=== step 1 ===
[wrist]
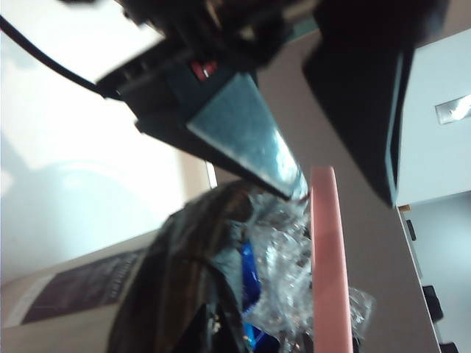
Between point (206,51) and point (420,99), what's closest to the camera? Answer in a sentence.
Point (206,51) is closest.
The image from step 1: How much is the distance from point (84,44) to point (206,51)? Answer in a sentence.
It comes to 497 millimeters.
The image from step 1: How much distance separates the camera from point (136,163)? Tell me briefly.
About 549 millimeters.
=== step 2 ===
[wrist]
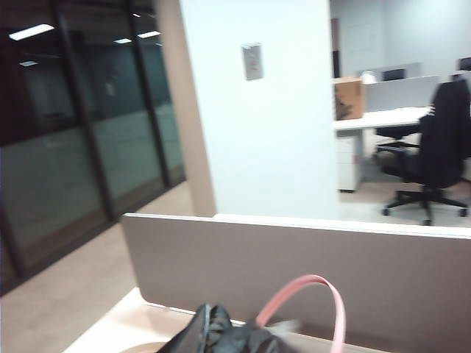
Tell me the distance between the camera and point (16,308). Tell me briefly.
Looks like 2511 millimeters.
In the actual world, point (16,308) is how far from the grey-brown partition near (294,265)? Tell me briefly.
About 2591 millimeters apart.
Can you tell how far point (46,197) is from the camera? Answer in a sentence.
The depth is 3100 millimeters.
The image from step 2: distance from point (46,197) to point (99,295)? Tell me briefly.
Approximately 1151 millimeters.
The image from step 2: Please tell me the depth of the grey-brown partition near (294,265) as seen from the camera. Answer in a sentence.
The depth is 831 millimeters.
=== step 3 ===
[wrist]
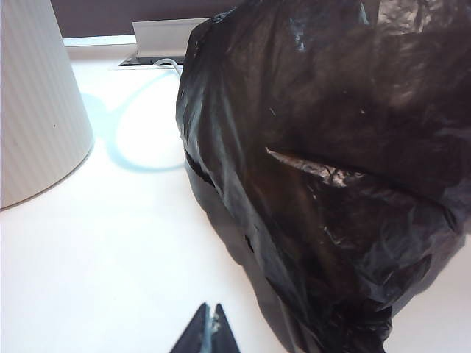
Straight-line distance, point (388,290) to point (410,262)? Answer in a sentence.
It comes to 18 millimeters.
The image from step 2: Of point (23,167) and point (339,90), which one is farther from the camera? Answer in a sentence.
That would be point (339,90).
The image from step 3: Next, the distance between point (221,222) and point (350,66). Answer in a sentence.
It's about 170 millimeters.
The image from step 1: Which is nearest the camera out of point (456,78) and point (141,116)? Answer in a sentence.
The closer one is point (141,116).
